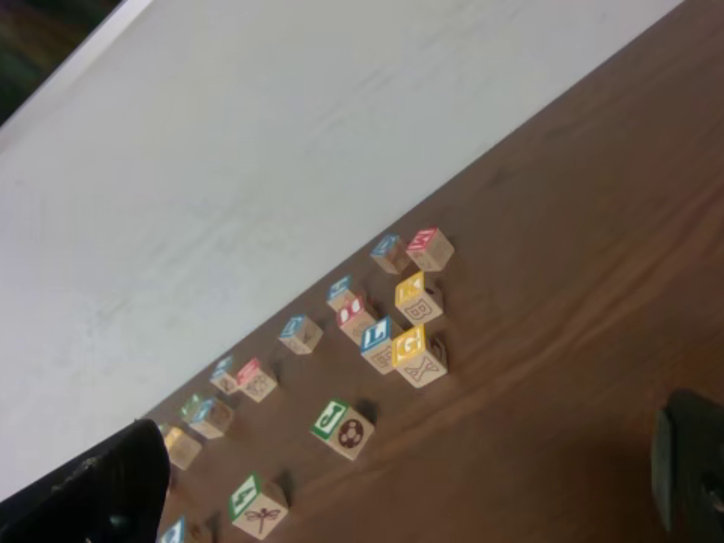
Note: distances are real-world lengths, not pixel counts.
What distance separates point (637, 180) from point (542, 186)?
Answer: Measured point to point, point (637, 180) and point (542, 186) are 9.7 cm apart.
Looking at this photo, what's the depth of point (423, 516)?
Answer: From the viewpoint of this photo, point (423, 516) is 28.6 cm away.
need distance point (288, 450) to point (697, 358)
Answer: The direct distance between point (288, 450) and point (697, 358) works out to 32.1 cm.
